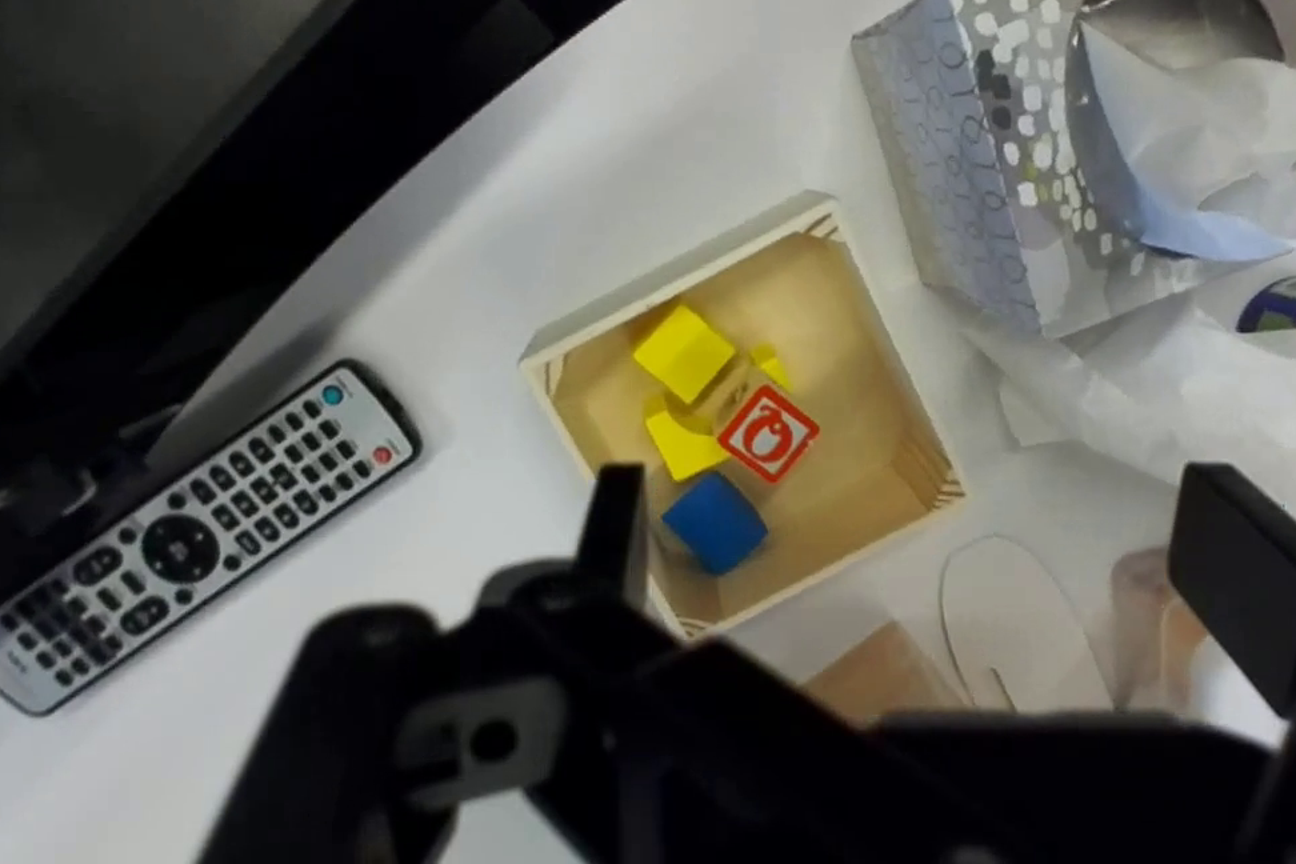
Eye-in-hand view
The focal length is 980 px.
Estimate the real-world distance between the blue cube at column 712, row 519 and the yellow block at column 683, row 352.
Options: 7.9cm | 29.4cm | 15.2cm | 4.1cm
7.9cm
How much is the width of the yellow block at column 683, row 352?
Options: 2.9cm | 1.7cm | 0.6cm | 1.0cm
2.9cm
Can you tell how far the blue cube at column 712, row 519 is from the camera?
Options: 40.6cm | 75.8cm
40.6cm
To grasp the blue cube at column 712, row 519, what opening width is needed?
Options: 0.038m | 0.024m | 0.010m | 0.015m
0.038m
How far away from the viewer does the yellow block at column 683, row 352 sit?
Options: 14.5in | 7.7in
14.5in
